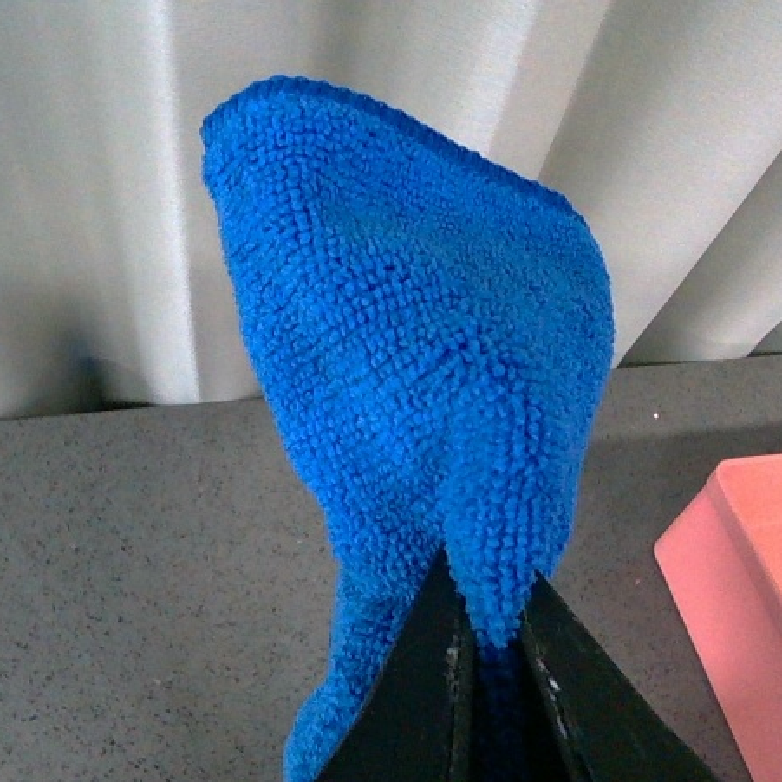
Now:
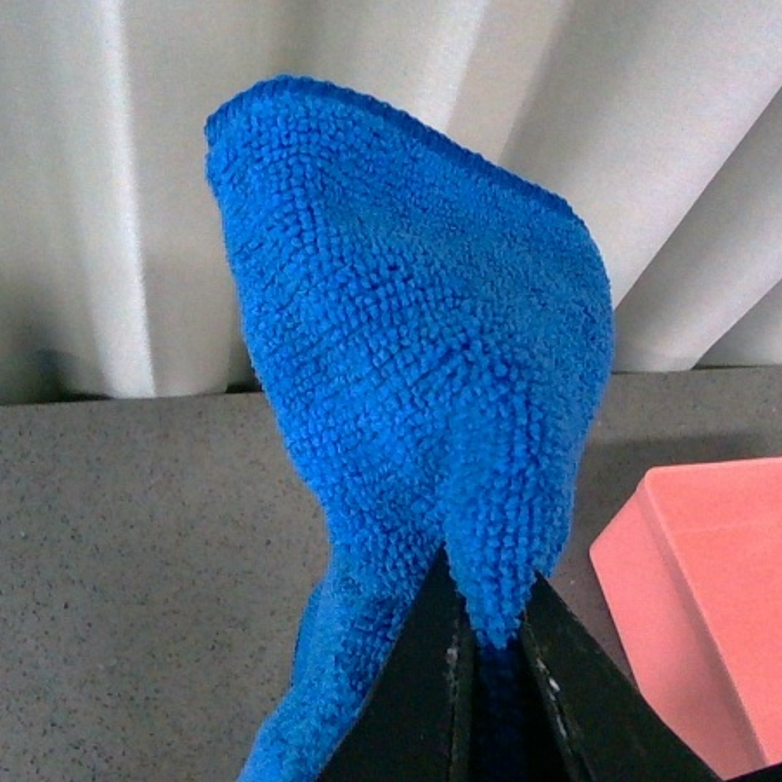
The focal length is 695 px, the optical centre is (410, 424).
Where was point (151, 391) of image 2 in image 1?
[196, 396]
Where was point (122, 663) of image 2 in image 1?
[179, 678]
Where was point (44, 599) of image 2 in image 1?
[97, 613]
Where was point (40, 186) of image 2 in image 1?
[82, 188]
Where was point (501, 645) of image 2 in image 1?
on the gripper
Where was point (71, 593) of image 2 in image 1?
[125, 607]
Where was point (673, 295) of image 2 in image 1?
[731, 279]
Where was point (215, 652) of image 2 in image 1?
[274, 665]
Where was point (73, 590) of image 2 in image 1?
[126, 603]
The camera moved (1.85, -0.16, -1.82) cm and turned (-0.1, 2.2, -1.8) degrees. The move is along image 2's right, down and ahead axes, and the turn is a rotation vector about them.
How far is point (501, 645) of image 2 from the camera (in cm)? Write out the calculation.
Same point in image 1: it moves with the camera, so can't triangulate
Depth by eye ~ 8.0 cm
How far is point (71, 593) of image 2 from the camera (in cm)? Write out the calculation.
Same point in image 1: (125, 607)
Lens distortion: small
With the camera's turn undone = (125, 607) rotated by (0.1, -2.2, 1.8) degrees = (88, 599)
Disparity in x = 88 - 71 = 17 px
Pixels from centre = 88 - 410 = -322 px
Depth = (focal length * move right - pixels from centre * move ahead) / disparity = (695 * 1.85 - (-322) * (-1.82)) / 17 = (1285.75 - 586.04) / 17 = 699.71 / 17 = 41.2 cm
